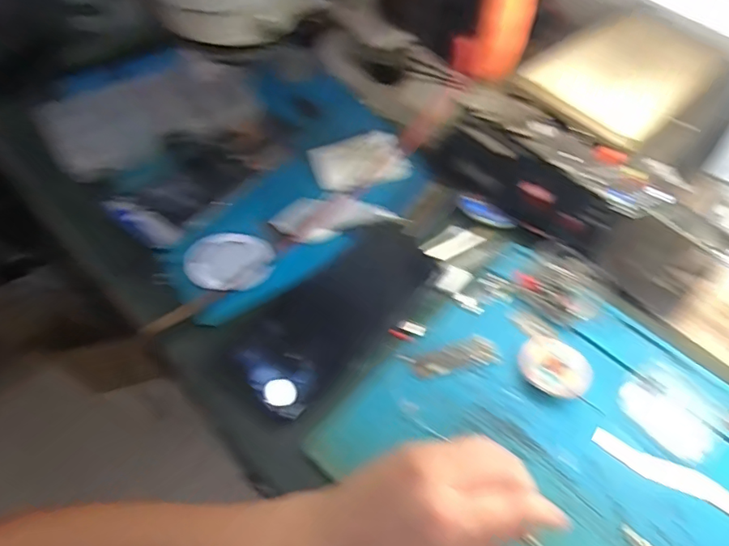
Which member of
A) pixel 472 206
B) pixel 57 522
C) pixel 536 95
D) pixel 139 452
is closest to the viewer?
pixel 57 522

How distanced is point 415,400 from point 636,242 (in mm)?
222

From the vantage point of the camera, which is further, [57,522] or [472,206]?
[472,206]

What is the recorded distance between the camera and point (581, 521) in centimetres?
31.3

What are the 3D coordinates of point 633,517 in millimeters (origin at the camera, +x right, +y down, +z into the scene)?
(175, 159, 315)

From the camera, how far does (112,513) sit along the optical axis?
1.082ft

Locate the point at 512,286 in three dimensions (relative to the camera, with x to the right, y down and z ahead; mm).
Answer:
(123, 11, 415)

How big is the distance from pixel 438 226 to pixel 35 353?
1.042 m

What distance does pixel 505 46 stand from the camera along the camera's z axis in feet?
1.136

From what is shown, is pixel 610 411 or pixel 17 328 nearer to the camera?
pixel 610 411

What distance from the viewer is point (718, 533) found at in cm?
30.5

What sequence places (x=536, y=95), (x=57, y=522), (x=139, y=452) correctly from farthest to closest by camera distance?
(x=139, y=452)
(x=536, y=95)
(x=57, y=522)

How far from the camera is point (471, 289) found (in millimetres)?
418

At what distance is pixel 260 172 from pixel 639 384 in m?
0.368

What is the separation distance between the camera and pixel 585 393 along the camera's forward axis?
356 mm

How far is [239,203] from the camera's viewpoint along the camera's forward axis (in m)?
0.481

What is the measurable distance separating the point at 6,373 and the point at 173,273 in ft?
3.141

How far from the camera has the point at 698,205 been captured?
46.0 centimetres

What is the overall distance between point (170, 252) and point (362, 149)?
0.627 ft

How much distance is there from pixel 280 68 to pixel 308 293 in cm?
27.5

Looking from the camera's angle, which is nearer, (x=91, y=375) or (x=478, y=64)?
(x=478, y=64)

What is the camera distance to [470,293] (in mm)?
416

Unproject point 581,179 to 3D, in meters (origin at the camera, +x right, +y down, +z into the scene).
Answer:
(0.164, -0.070, 0.374)
